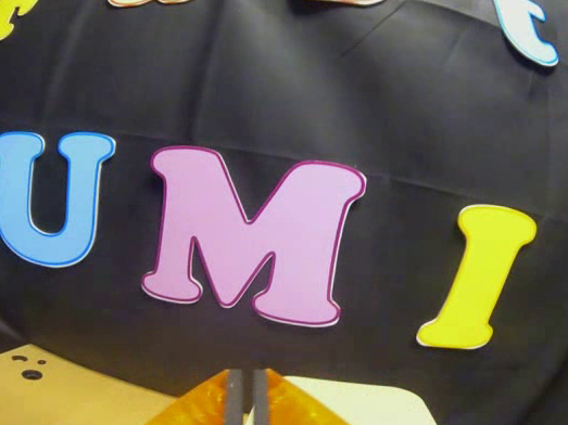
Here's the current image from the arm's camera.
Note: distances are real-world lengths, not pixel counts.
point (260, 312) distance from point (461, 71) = 58.6 cm.
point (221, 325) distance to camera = 58.1 cm.
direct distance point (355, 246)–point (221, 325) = 28.2 cm.
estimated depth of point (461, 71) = 49.8 cm.
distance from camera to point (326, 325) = 55.4 cm.
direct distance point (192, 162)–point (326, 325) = 37.6 cm.
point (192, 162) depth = 53.6 cm.
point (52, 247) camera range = 56.5 cm.
